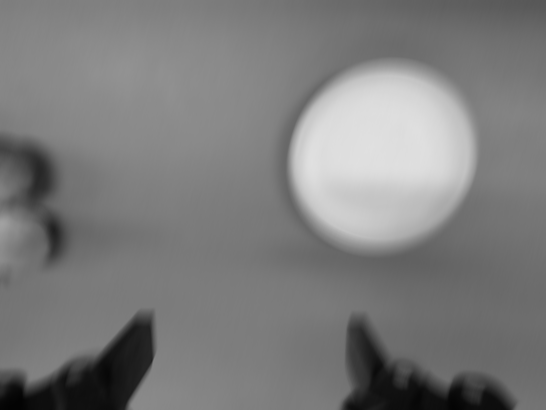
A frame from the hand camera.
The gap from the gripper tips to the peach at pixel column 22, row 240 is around 40.5 cm.
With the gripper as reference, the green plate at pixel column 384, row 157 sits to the right.
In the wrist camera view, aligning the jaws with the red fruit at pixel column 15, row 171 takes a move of 30.5 cm to the left and 7.5 cm up.
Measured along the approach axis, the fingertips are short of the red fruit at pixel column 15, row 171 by 25.0 cm.
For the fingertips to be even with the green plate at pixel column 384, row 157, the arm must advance 27.4 cm.
